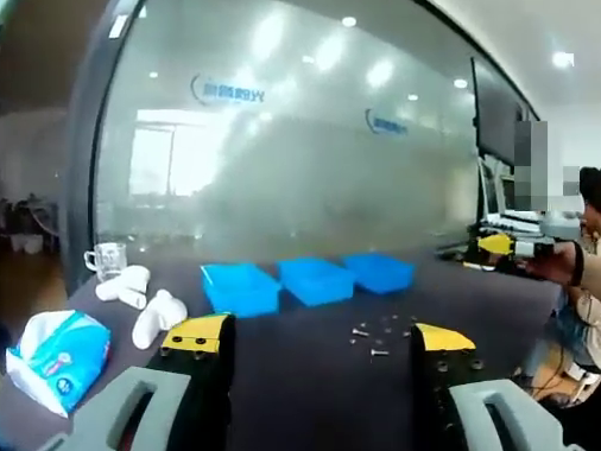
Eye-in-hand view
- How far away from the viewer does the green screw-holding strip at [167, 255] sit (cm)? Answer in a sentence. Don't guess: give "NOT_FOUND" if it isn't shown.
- NOT_FOUND
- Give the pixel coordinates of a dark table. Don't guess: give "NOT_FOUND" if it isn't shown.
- [304, 391]
